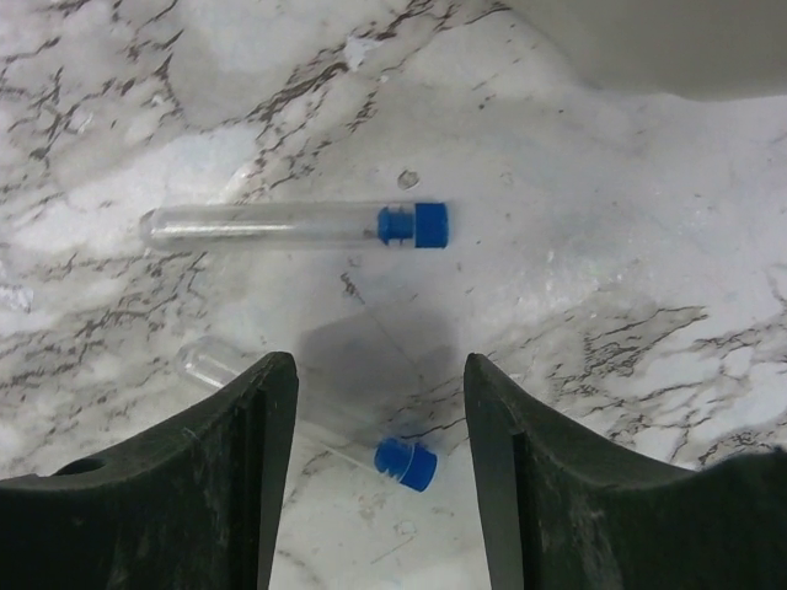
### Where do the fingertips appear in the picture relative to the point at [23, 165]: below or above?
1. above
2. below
2

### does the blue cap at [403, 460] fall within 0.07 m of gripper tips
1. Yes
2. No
1

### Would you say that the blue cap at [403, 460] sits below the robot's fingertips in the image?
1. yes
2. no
1

